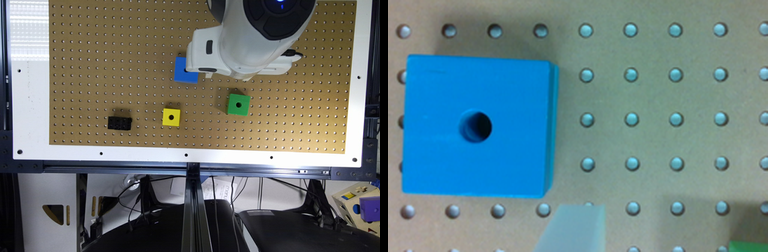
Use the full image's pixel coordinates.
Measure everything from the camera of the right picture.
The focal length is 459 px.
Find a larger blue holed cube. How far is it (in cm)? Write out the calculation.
Location: (477, 125)
Endpoints: (477, 194), (483, 59)
Size in the image = sqrt((483 - 477)**2 + (194 - 59)**2) = 135 px
Real size ~ 6.7 cm
Depth = focal length * real size / size in the image = 459 * 6.7 / 135 = 22.8 cm
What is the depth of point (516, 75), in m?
0.229
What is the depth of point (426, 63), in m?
0.228
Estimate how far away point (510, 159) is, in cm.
23.0
